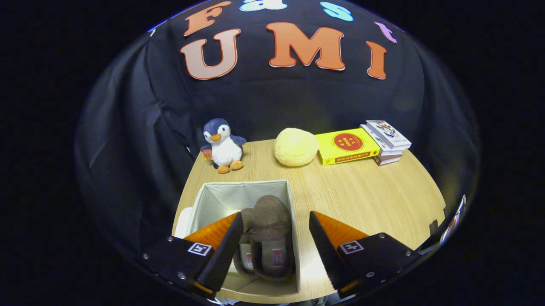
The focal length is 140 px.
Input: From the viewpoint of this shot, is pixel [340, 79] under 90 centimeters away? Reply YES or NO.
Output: YES.
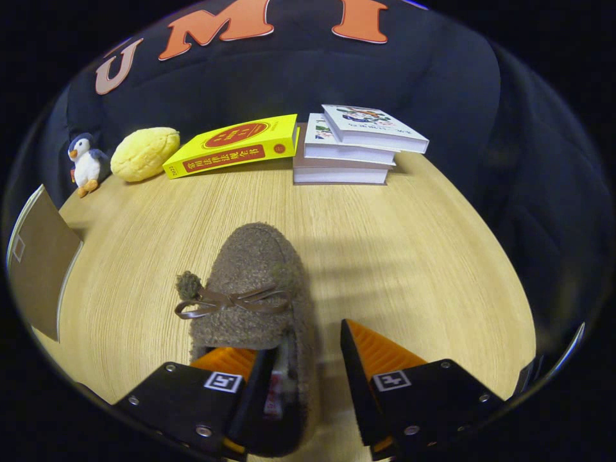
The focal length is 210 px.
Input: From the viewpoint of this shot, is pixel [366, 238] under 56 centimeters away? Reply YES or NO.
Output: YES.
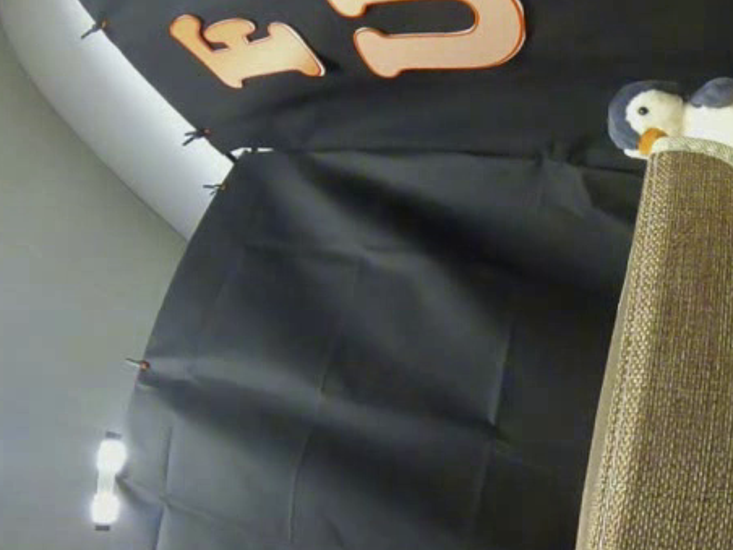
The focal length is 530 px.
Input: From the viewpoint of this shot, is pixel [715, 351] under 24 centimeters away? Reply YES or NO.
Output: YES.
